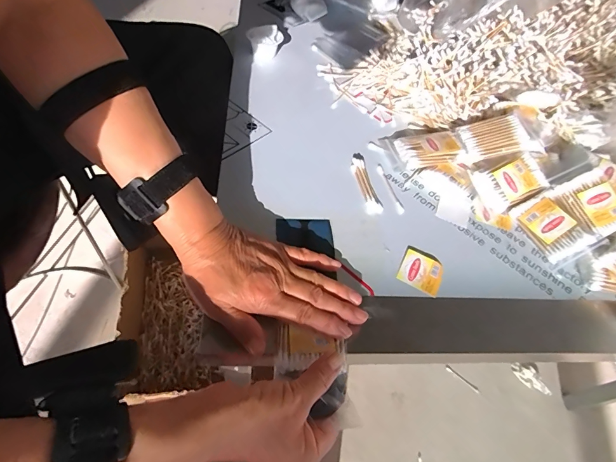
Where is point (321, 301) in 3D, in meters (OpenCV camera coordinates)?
(0.011, 0.062, 0.325)

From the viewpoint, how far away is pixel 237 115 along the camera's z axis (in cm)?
48.5

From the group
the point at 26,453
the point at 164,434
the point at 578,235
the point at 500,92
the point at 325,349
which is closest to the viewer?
the point at 26,453

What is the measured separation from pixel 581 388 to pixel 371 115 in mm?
739

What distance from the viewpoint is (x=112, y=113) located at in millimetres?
271

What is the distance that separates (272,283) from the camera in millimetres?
317

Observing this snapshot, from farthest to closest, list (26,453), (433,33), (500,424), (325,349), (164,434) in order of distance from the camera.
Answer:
(500,424)
(433,33)
(325,349)
(164,434)
(26,453)

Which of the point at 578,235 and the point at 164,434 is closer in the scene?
the point at 164,434

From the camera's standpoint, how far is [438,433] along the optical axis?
0.729 meters

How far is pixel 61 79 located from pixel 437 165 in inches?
15.48

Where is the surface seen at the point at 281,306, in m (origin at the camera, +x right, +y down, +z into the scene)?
(-0.023, 0.064, 0.316)

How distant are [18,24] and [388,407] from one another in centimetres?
78.7

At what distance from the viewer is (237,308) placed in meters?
0.312

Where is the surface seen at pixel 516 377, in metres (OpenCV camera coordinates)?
(0.456, 0.322, 0.807)

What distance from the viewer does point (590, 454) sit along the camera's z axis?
746 millimetres

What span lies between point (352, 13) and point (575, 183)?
0.492 m

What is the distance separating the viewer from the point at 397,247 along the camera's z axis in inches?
15.69

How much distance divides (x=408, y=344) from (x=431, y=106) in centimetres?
35.1

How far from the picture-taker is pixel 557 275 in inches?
16.10

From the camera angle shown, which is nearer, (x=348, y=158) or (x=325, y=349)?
(x=325, y=349)

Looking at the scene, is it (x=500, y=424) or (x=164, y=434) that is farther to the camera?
(x=500, y=424)

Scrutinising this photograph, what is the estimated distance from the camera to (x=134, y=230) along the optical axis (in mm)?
330

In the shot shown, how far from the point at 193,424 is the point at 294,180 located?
0.921ft
